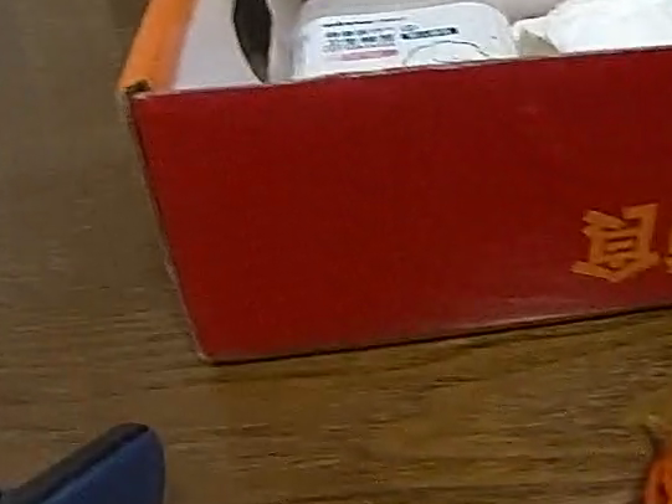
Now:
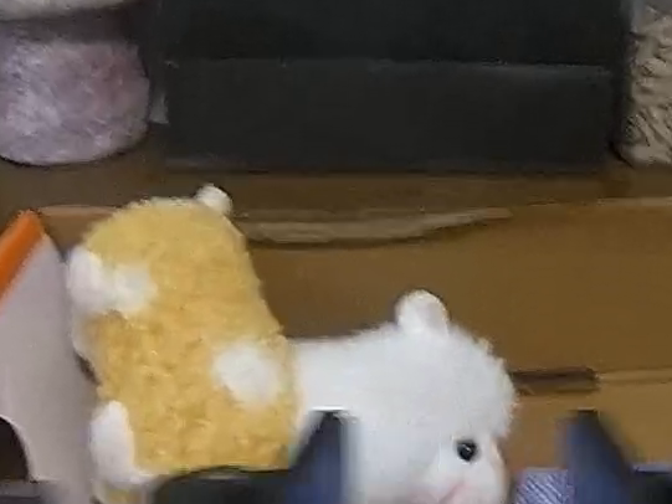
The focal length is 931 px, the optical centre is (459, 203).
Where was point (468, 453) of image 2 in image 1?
out of view
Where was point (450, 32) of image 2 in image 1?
out of view
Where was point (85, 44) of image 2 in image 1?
out of view
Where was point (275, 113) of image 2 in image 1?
out of view
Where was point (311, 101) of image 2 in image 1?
out of view
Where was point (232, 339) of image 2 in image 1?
out of view
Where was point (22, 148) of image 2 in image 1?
out of view
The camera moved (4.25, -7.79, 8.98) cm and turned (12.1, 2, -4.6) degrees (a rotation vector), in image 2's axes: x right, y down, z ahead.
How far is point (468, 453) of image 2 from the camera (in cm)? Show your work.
Match in image 1: out of view, so can't triangulate
Depth ~ 24.8 cm
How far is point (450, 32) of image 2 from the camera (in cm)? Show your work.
Match in image 1: out of view, so can't triangulate
Depth ~ 50.8 cm
